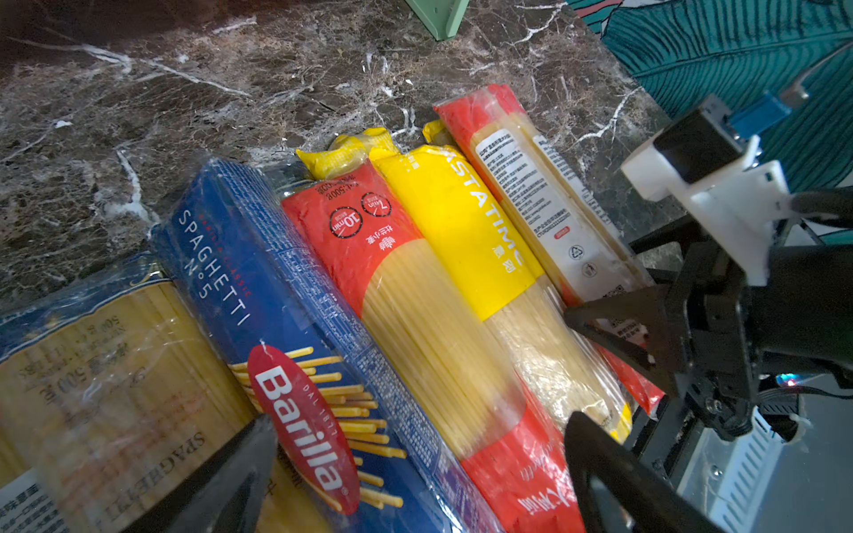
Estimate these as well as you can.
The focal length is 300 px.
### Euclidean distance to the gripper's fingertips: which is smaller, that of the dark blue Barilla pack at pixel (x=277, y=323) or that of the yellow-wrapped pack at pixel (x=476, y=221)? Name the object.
The dark blue Barilla pack.

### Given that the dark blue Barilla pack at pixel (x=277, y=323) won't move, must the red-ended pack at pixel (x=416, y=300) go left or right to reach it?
Left.

